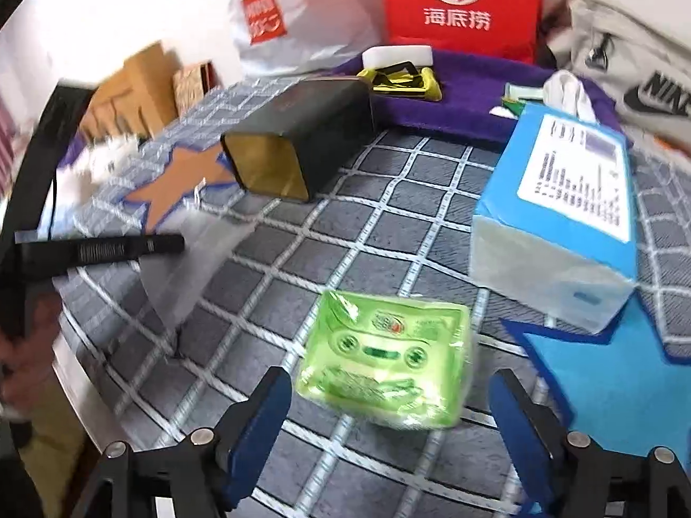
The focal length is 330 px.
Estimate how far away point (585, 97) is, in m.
0.258
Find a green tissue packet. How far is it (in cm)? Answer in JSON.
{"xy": [385, 360], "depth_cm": 13.3}
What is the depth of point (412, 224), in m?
0.217
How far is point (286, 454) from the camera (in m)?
0.137
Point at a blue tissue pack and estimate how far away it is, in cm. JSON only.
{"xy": [555, 213], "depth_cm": 13.9}
